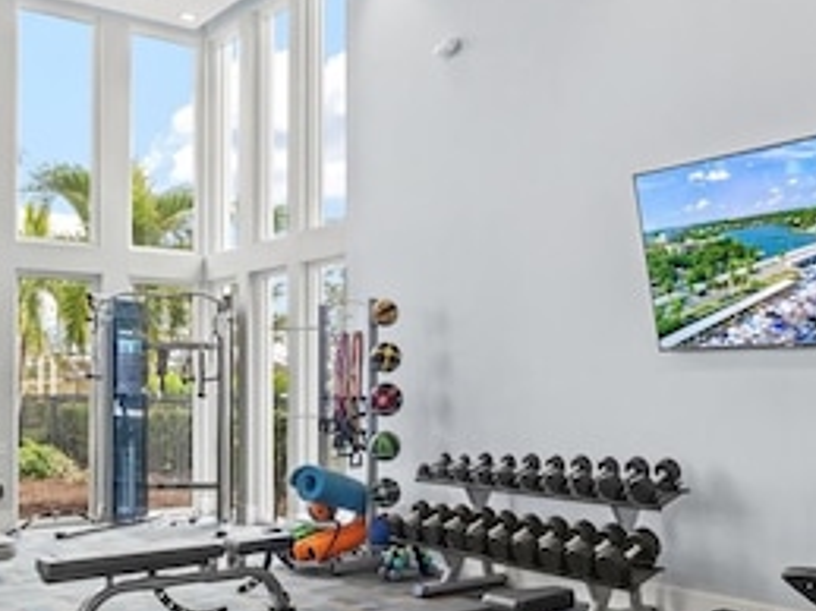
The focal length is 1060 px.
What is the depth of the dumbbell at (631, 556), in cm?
457.8
